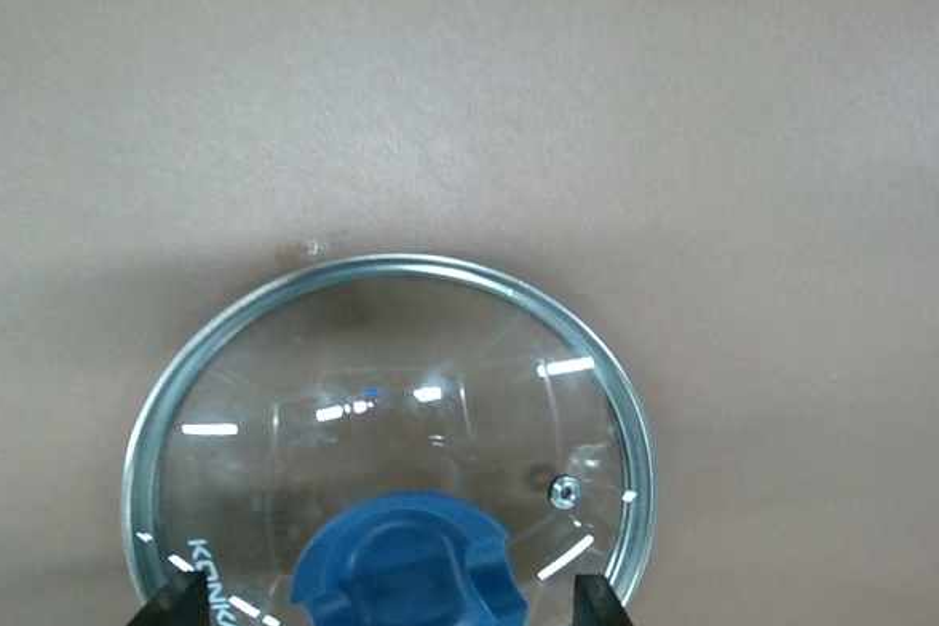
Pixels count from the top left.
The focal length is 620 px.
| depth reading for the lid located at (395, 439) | 20 cm. |
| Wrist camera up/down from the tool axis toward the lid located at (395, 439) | Up. |
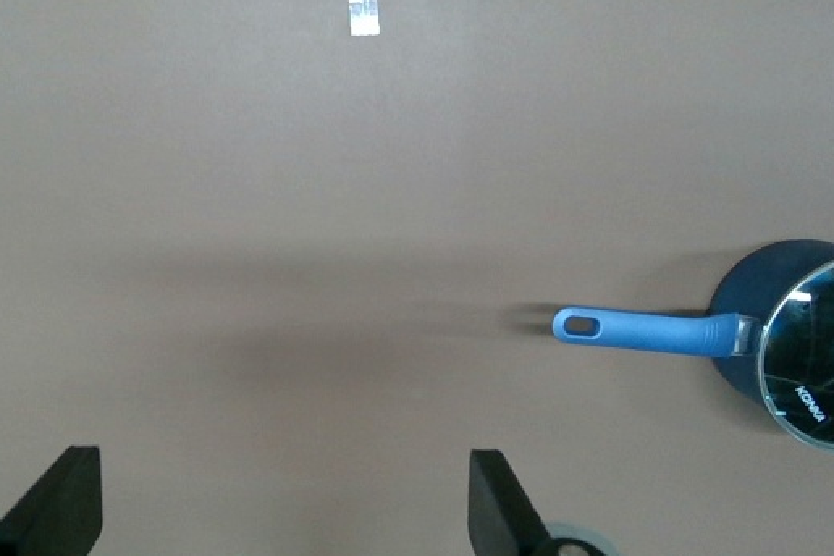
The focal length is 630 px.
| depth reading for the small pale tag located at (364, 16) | 54 cm. |
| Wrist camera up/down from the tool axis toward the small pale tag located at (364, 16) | Up. |
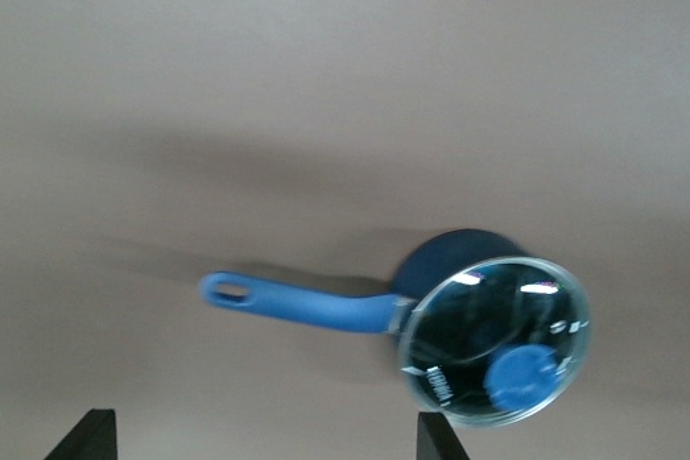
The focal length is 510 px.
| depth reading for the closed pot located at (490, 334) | 44 cm. |
